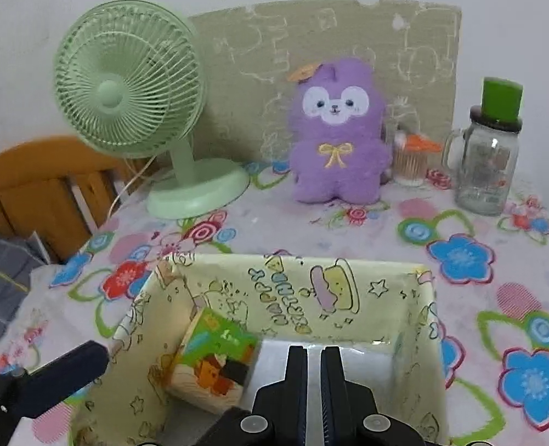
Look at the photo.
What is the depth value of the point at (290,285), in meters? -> Close to 0.236 meters.
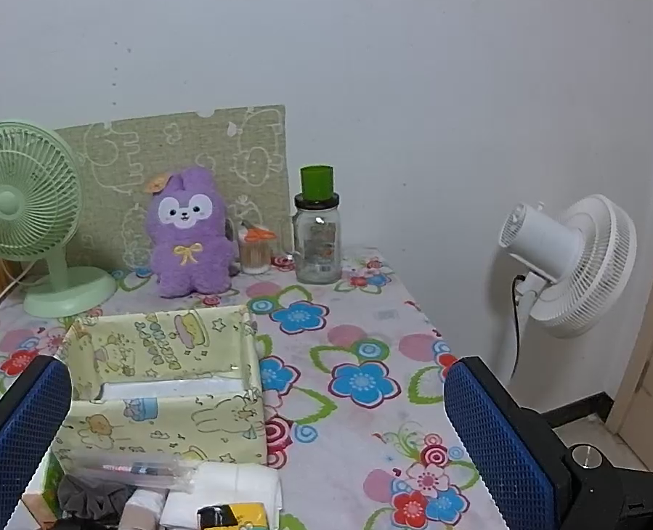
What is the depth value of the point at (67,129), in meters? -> Close to 0.685 meters.
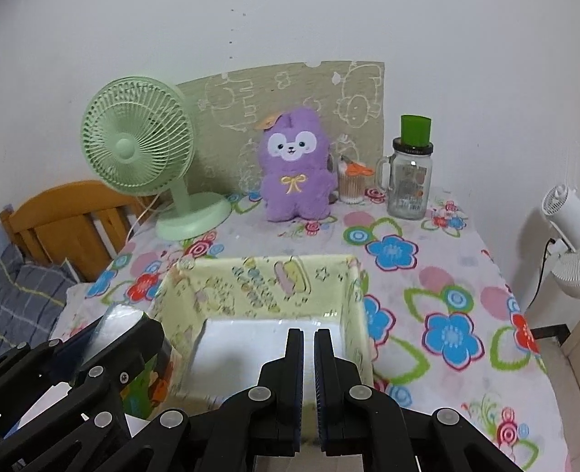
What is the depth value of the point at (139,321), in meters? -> Close to 0.116 meters.
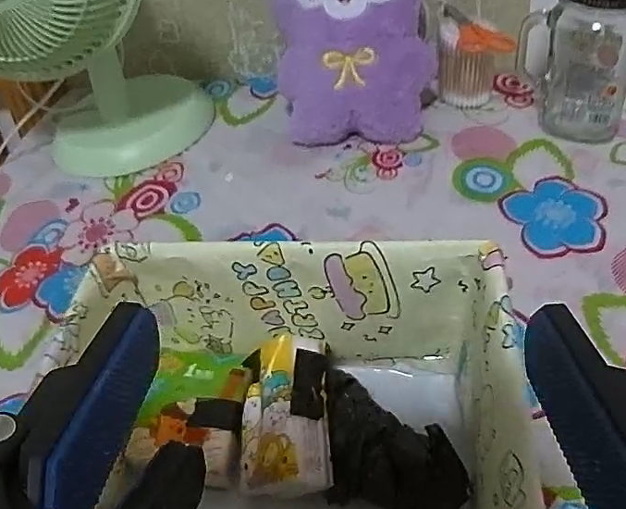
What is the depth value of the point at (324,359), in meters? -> Close to 0.267 meters.
